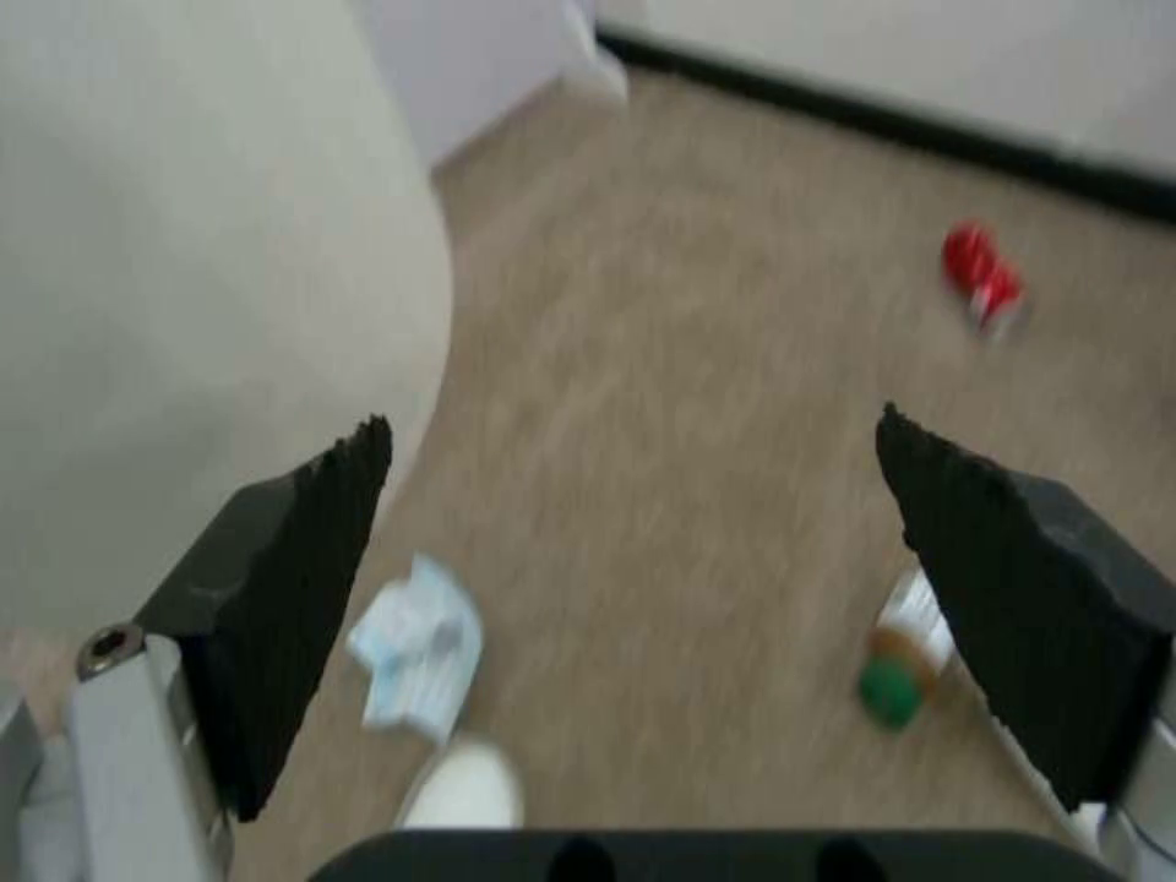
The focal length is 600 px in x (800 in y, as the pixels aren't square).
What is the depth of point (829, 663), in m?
0.500
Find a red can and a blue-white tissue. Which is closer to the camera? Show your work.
Red can: at (980, 276), depth ~ 72.0 cm
Blue-white tissue: at (418, 651), depth ~ 50.8 cm
Comparison: 50.8 < 72.0
Closer: blue-white tissue
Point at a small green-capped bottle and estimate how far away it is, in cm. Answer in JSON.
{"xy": [907, 655], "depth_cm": 44.9}
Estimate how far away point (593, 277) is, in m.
0.804
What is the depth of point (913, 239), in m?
0.835
